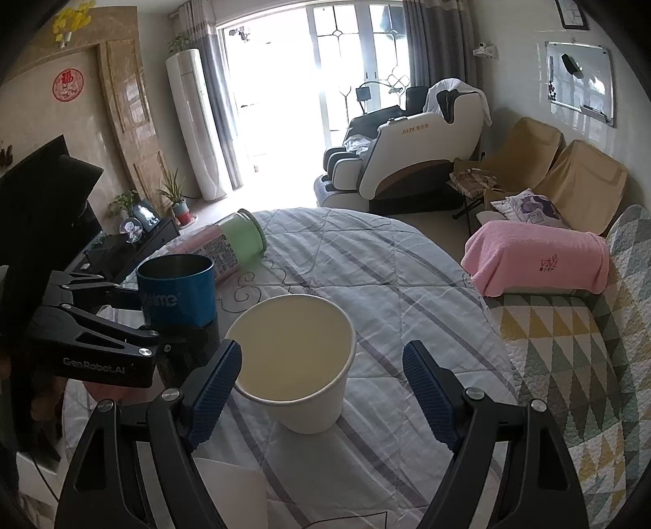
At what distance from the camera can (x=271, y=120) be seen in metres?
2.519

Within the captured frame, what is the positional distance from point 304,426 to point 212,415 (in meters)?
0.082

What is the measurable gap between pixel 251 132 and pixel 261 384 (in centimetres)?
320.7

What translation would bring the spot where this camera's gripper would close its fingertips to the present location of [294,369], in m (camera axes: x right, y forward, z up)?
(-0.019, 0.032, -0.024)

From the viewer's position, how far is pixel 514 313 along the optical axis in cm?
56.0

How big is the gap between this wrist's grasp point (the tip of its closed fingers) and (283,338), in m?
0.037

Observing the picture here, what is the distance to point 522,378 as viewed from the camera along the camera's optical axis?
0.427m

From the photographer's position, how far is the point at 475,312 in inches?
8.66

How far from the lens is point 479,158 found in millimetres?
1770

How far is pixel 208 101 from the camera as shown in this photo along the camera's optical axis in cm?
183.3

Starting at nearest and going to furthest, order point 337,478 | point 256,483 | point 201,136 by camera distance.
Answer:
point 256,483 → point 337,478 → point 201,136

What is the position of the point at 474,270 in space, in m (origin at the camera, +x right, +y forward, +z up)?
(0.476, 0.677, 0.027)

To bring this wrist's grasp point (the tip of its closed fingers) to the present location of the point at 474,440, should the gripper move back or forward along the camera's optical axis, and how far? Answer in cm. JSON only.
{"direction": "back", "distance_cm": 8.0}

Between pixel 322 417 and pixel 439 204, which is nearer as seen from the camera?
pixel 322 417

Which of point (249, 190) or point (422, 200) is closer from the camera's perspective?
point (422, 200)

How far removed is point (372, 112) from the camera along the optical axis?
5.355 feet

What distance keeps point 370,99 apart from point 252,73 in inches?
60.72

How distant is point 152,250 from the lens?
157.0 centimetres

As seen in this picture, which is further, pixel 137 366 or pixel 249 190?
pixel 249 190

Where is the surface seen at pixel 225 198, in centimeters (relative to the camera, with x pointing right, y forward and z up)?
(-99.4, 238.9, 84.0)

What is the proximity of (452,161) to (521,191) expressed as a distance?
0.549 metres

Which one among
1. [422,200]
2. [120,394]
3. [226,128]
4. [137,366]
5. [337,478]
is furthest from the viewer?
[226,128]

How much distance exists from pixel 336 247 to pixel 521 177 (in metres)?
1.588

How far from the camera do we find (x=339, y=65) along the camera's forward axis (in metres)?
1.855

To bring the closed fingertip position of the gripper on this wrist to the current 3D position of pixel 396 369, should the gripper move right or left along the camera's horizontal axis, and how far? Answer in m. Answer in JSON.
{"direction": "right", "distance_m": 0.060}

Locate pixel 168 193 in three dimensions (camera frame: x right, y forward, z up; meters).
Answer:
(-1.425, 1.931, 0.794)

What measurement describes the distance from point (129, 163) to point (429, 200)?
2388 millimetres
